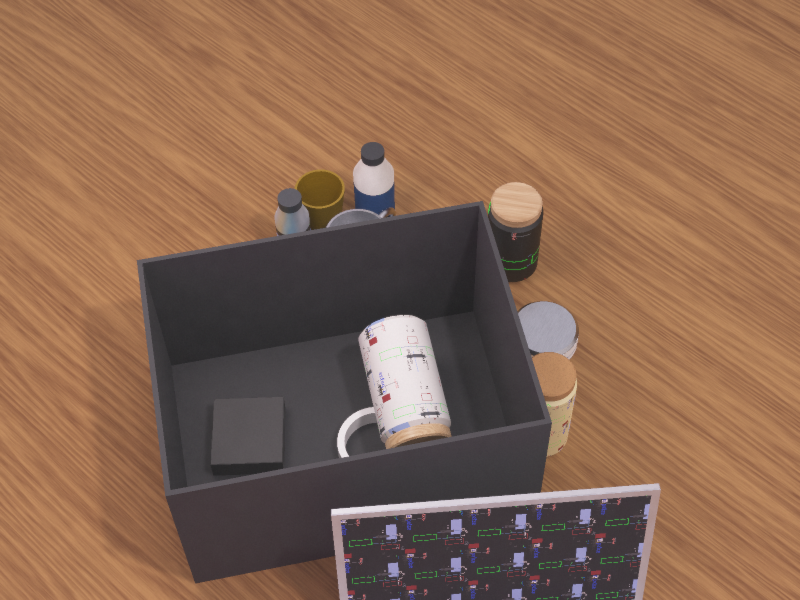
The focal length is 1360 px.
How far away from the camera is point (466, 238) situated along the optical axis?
5.297ft

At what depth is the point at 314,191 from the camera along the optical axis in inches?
71.03

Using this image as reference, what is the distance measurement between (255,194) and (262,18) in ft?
1.12

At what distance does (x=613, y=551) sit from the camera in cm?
143.7

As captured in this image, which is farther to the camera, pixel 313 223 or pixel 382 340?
pixel 313 223

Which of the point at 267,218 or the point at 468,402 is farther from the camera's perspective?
the point at 267,218

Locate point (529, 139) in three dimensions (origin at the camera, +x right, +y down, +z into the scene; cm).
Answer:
(18.2, -22.6, 191.4)

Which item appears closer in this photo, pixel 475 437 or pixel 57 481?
pixel 475 437

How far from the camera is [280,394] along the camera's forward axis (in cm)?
167.9

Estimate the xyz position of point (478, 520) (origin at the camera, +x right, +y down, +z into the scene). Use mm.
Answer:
(80, 224, 1381)

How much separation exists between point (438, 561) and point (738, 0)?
1081 mm

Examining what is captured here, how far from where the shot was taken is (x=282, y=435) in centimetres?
161.4

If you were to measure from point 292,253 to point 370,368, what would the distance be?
161 mm

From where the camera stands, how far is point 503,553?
1424 mm

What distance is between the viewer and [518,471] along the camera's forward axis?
1.48 m

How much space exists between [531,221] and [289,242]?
0.32 m

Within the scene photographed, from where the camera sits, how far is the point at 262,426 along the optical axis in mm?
1621

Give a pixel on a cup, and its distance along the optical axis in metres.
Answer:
(321, 196), 1.814 metres
